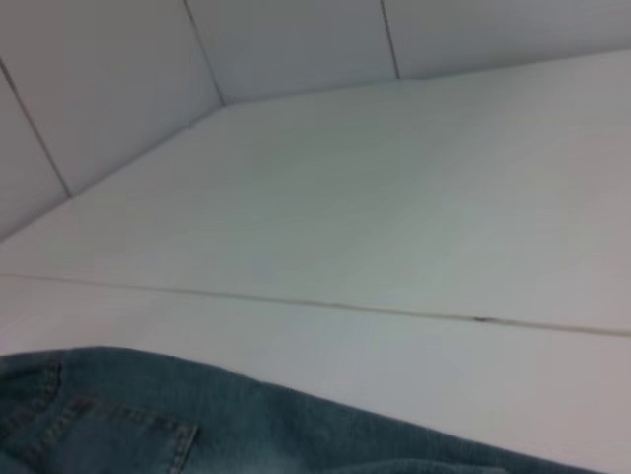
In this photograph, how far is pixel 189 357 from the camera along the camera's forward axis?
44.8cm

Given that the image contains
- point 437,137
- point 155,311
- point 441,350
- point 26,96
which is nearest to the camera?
point 441,350

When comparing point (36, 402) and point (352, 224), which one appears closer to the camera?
point (36, 402)

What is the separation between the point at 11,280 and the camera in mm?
701

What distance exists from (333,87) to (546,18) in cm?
36.0

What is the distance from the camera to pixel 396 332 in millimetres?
403

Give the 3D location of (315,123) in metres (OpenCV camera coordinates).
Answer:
(-0.011, -0.176, 0.916)

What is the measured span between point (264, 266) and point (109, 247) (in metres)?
0.252

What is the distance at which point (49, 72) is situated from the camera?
0.860 m

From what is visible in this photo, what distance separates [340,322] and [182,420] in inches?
4.97

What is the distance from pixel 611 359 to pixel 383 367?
129 millimetres

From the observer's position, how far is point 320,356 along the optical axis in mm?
403

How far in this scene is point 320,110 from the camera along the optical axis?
0.974 metres

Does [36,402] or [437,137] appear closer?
[36,402]

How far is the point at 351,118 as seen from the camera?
0.888m

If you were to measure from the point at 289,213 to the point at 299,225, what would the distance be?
0.125ft

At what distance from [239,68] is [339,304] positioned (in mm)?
768

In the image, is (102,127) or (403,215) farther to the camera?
(102,127)

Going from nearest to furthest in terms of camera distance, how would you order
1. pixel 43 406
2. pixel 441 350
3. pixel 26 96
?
1. pixel 441 350
2. pixel 43 406
3. pixel 26 96

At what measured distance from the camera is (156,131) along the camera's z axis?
40.66 inches

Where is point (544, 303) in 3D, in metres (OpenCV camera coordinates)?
(0.143, 0.042, 0.386)

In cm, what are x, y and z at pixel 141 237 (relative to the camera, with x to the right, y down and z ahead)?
(-21.2, -0.1, 70.5)

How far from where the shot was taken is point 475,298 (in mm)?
412
